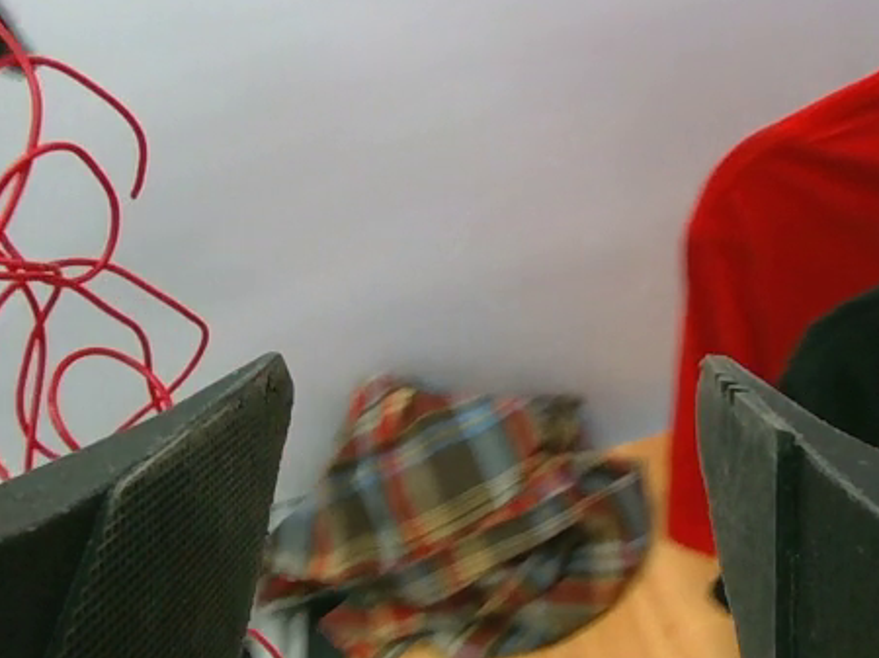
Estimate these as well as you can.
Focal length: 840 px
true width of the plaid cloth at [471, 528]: 20.3cm
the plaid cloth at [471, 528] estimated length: 32.0cm
